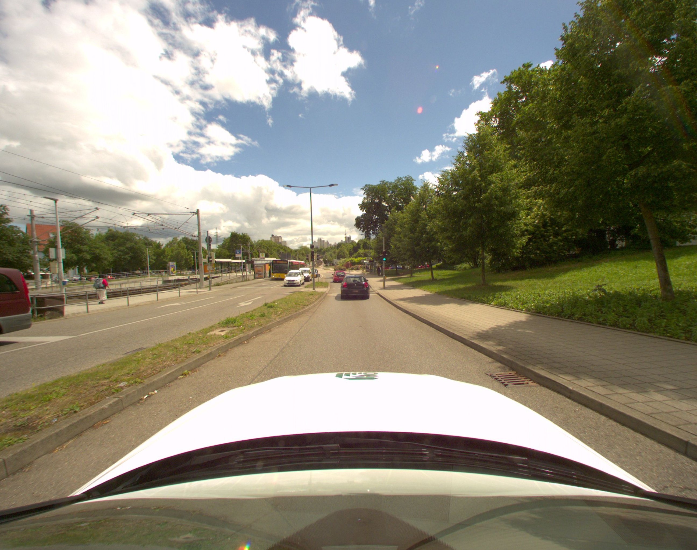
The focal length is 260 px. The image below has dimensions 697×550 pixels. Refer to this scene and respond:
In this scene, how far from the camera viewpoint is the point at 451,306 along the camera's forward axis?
10.3m

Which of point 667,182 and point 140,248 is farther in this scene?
point 140,248

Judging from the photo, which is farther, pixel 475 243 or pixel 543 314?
pixel 475 243

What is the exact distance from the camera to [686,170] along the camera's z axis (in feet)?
17.2

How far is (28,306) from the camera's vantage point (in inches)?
250

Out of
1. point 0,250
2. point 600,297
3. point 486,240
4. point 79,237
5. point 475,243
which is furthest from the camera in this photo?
point 79,237

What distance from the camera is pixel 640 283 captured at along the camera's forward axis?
9341 mm

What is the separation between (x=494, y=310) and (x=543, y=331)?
305cm

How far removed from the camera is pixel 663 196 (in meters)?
6.61

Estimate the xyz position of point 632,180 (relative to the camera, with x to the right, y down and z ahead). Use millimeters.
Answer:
(6335, -2078, 5931)

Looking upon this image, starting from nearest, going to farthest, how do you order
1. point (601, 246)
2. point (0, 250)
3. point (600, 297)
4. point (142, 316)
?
point (600, 297) → point (142, 316) → point (601, 246) → point (0, 250)

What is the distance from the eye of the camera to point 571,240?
57.2 ft

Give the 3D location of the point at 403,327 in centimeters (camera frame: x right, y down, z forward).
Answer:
(141, 152, 738)

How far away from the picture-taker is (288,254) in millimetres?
57367

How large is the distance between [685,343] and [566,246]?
15.4m

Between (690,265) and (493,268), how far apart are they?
11.1m

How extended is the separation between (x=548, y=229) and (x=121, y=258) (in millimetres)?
52409

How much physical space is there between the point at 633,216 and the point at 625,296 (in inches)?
109

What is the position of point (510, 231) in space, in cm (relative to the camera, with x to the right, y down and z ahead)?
(818, -217, 1355)

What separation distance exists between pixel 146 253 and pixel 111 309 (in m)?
37.8

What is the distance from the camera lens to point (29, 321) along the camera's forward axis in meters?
6.40

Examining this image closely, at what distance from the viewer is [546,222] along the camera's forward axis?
17.0m

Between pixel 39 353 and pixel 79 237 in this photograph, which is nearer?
pixel 39 353
